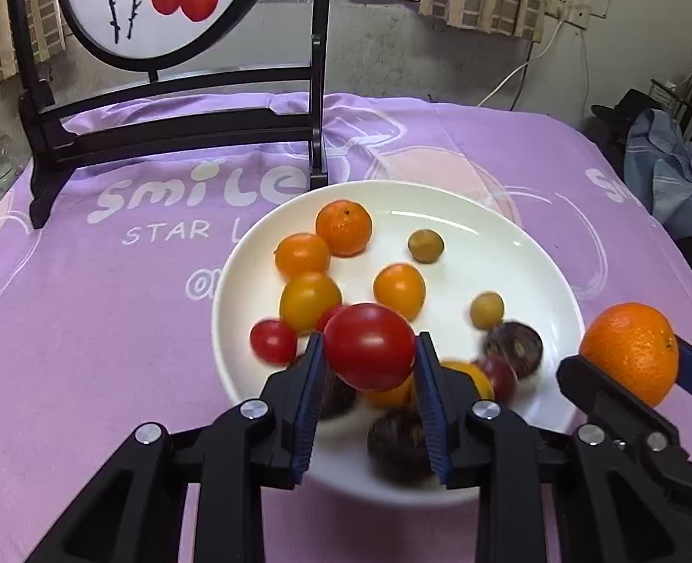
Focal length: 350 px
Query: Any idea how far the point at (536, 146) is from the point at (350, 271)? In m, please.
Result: Looks like 0.34 m.
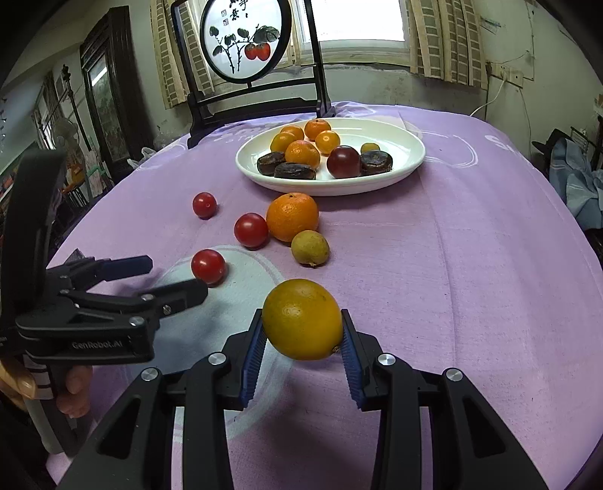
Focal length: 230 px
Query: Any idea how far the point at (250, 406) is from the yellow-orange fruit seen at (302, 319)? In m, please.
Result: Looks like 0.07 m.
